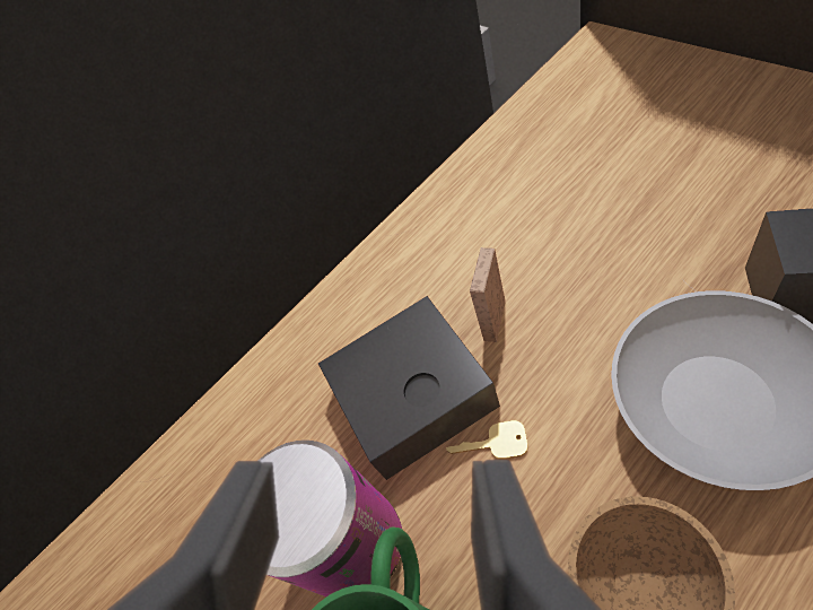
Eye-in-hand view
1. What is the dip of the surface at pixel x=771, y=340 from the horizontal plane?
Approximately 43 degrees.
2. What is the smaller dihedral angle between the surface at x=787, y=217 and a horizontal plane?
Approximately 0 degrees.
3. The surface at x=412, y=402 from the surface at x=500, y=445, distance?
Approximately 7 centimeters.
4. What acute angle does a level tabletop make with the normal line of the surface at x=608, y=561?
Approximately 49 degrees.
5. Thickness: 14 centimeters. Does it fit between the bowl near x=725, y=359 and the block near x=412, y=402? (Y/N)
N.
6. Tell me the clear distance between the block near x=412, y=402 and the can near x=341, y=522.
Approximately 1 centimeter.
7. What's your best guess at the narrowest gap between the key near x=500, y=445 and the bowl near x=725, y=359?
Approximately 7 centimeters.
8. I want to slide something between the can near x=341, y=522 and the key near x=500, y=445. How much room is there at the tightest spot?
Approximately 6 centimeters.
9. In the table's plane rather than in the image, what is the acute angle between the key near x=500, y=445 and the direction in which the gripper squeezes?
Approximately 4 degrees.
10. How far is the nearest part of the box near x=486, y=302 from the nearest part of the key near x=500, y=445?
Approximately 7 centimeters.
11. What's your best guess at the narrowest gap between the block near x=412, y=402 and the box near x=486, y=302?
Approximately 2 centimeters.
